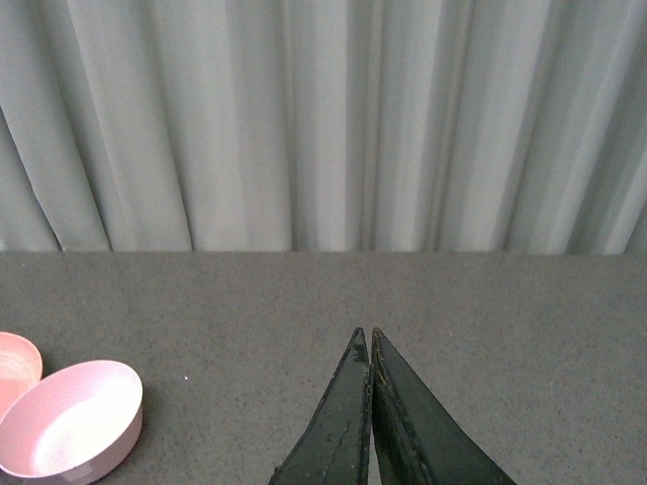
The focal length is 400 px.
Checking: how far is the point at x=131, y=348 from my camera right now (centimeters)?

Roughly 50.6 cm.

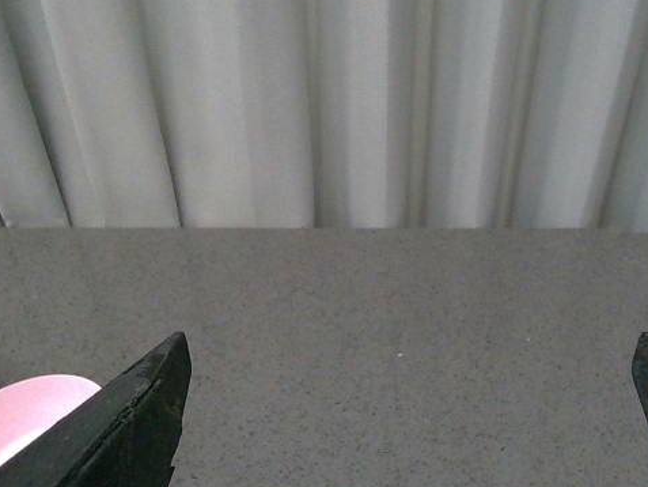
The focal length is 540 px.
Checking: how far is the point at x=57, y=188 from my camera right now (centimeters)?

Roughly 71.3 cm.

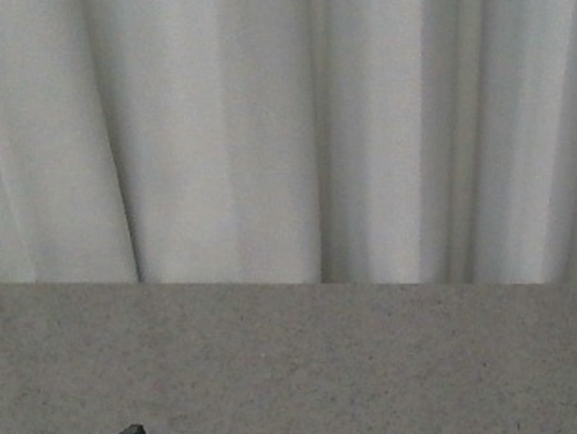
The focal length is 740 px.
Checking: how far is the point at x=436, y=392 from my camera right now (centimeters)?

Roughly 54.1 cm.

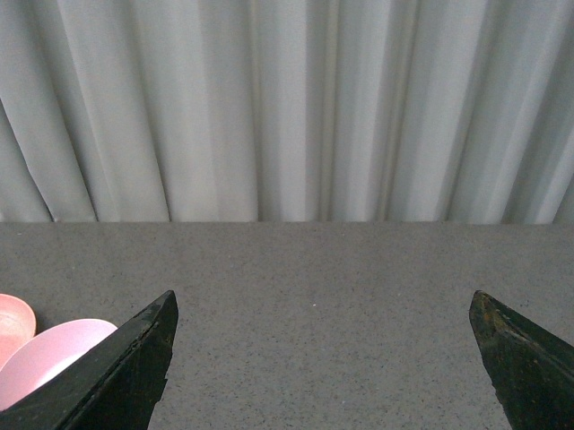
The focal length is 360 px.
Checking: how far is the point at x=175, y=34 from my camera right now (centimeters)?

Roughly 53.7 cm.

